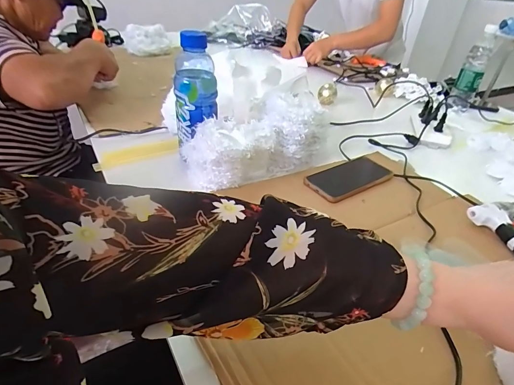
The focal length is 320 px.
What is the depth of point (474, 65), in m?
0.92
